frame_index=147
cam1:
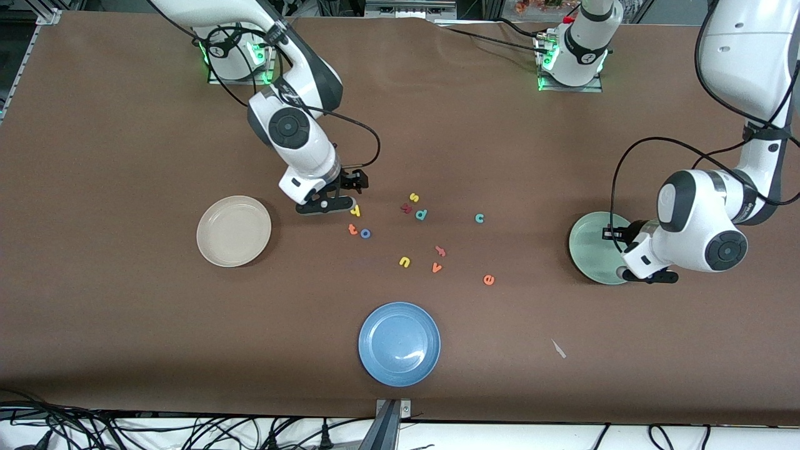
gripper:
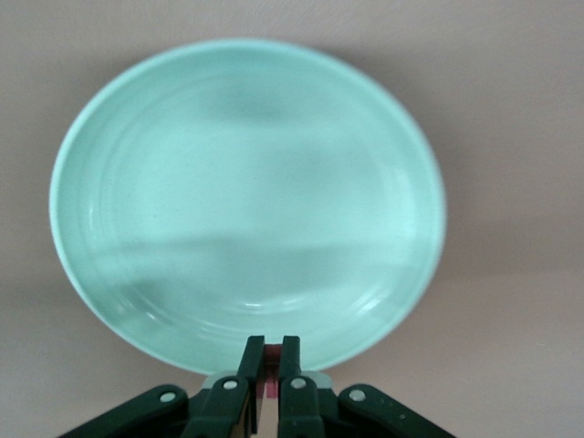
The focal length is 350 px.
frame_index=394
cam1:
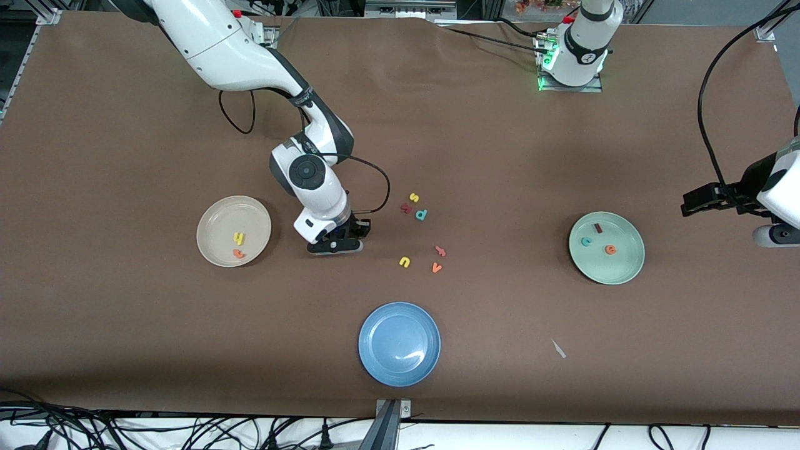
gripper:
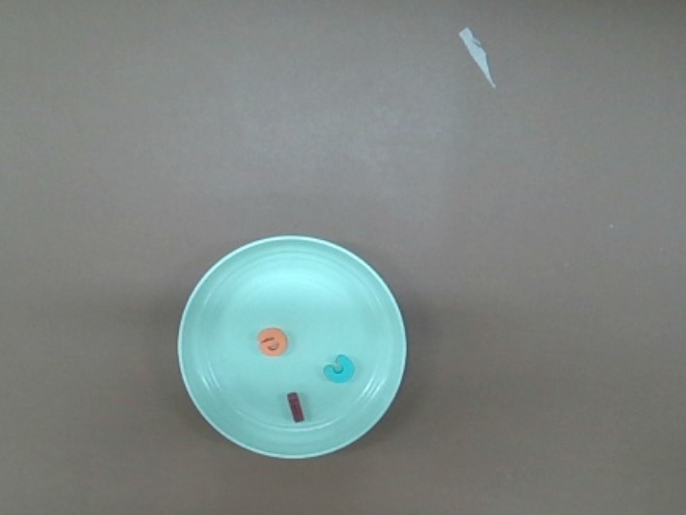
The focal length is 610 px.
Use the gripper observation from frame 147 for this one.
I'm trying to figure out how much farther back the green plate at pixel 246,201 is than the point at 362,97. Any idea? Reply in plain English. 33 mm farther.
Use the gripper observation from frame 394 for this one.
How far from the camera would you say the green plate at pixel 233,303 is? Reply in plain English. Roughly 535 mm.
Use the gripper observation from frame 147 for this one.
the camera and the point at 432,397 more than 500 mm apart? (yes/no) No
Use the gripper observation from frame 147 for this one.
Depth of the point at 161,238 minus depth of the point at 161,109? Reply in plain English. The point at 161,238 is farther by 35 mm.
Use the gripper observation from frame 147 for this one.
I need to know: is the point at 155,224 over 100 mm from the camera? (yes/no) Yes
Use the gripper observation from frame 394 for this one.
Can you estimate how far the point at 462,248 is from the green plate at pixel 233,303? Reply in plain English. It's about 208 mm.
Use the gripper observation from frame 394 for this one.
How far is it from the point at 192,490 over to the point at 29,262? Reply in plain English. Just about 259 mm.
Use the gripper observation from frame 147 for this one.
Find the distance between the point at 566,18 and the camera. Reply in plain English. 163 mm.
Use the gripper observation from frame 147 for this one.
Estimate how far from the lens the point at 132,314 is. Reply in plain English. Somewhere near 206 mm.
